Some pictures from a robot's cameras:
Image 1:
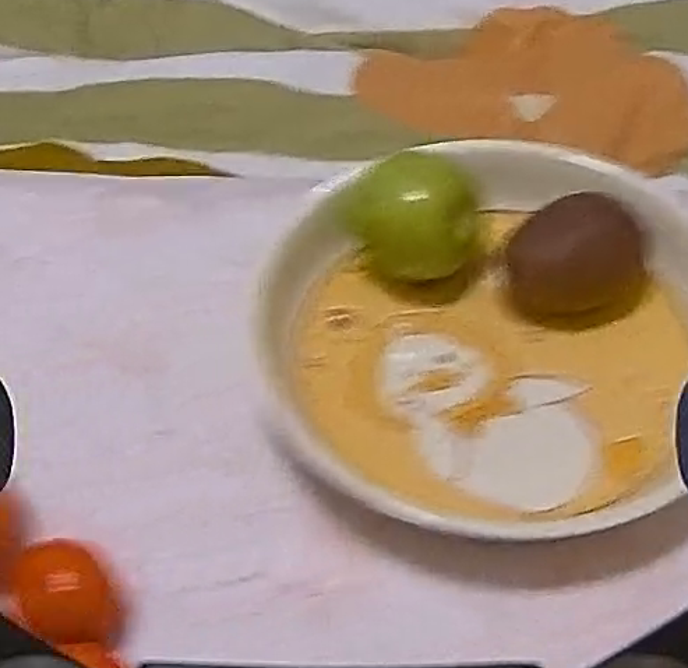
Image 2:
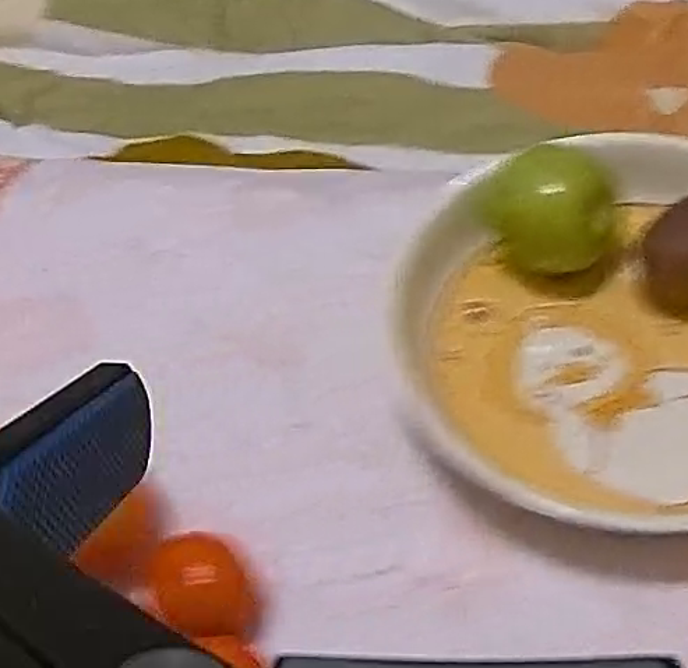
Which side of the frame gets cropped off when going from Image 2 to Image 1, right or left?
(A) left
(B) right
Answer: (A) left
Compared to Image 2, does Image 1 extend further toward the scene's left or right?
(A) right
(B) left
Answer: (A) right
